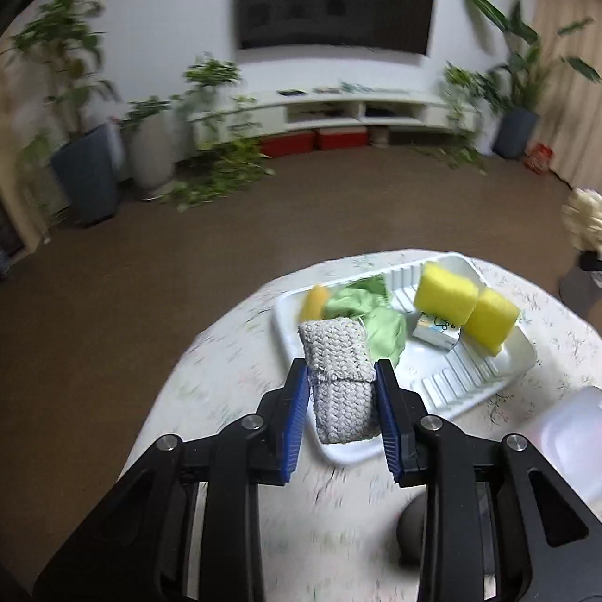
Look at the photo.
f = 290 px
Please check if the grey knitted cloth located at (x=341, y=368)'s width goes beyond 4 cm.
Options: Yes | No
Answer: No
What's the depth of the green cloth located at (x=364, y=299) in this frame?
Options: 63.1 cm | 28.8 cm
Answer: 28.8 cm
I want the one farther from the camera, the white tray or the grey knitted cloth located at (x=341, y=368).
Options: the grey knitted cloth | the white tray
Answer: the white tray
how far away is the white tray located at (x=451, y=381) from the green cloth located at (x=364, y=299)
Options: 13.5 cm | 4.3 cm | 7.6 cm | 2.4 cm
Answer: 13.5 cm
